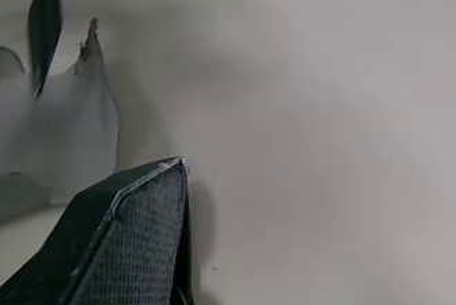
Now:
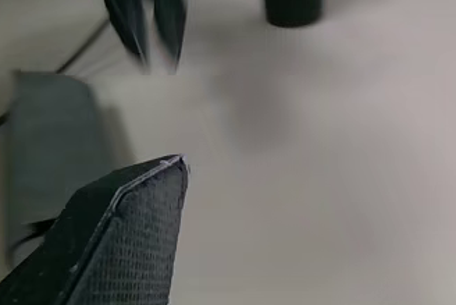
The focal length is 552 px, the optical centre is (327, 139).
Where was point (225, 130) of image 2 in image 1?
[159, 99]
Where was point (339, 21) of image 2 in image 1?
out of view
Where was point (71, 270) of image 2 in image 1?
on the gripper
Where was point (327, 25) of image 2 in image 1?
out of view
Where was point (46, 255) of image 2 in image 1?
on the gripper
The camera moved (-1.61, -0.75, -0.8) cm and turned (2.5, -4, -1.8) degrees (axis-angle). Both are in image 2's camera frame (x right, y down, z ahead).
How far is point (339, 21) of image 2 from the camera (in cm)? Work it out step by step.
Match in image 1: out of view, so can't triangulate
Depth ≈ 54.6 cm
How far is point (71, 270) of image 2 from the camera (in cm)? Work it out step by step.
Match in image 1: it moves with the camera, so can't triangulate
Depth ≈ 6.1 cm
